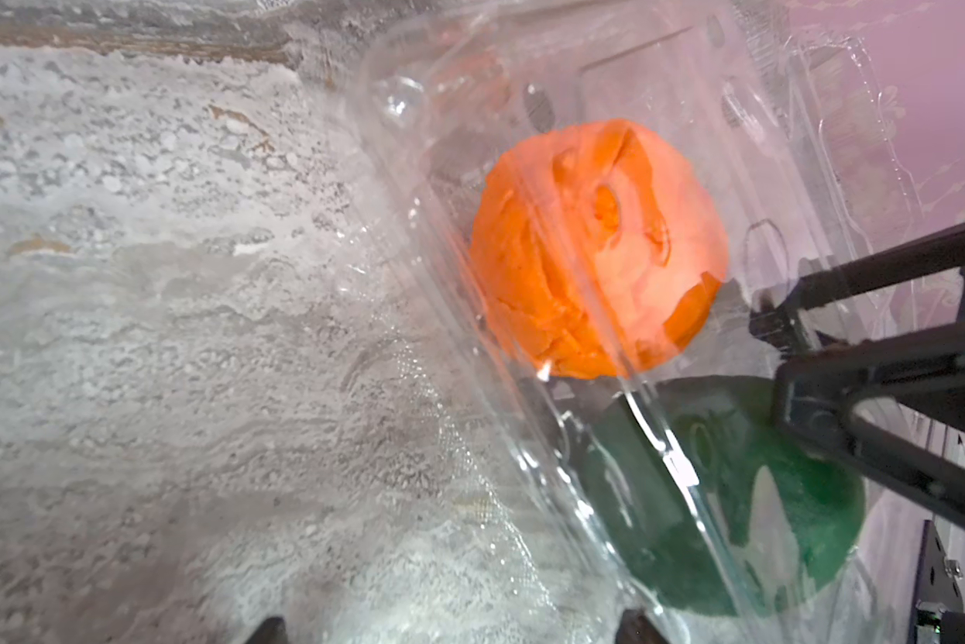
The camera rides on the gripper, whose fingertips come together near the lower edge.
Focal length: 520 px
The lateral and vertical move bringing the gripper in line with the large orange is 0.034 m right and 0.056 m up.
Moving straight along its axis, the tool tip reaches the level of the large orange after 0.063 m.
